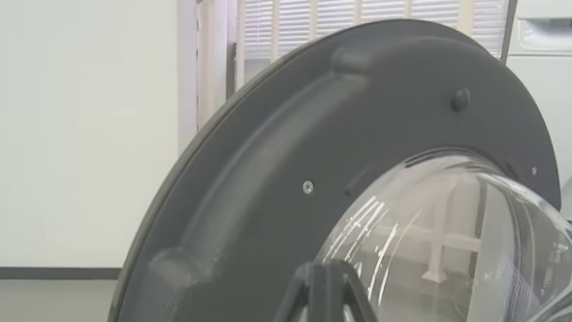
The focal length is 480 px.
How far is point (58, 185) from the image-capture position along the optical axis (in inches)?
67.71

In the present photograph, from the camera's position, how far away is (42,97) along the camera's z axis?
5.515ft

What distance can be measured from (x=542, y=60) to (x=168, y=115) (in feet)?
4.769

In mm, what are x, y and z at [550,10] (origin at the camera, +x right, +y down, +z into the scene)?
(287, -164, 510)

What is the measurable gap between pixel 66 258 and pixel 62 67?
669 millimetres

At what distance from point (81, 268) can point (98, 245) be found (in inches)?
3.99

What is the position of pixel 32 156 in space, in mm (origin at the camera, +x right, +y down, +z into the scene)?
(-862, -9, 1690)

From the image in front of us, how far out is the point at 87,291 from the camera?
5.247 ft

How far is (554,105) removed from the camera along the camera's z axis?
0.506m

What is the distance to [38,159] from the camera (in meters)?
1.695

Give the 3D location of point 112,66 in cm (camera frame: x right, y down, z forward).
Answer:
(-58.7, -31.7, 172.6)

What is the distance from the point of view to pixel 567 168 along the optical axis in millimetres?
501

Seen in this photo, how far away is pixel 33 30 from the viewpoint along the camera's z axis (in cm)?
165.0

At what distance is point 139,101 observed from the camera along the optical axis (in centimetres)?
176.1

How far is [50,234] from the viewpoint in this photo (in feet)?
5.656
